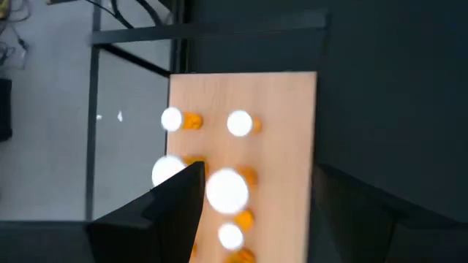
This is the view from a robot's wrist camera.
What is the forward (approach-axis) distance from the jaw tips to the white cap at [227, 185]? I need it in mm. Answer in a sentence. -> The approach-axis offset between the TCP and the white cap at [227, 185] is 106mm.
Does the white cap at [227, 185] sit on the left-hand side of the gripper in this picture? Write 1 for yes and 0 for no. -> 1
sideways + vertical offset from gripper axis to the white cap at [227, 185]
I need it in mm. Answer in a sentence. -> Aligning the claw with the white cap at [227, 185] in the gripper's frame takes 19mm to the left and 71mm down.
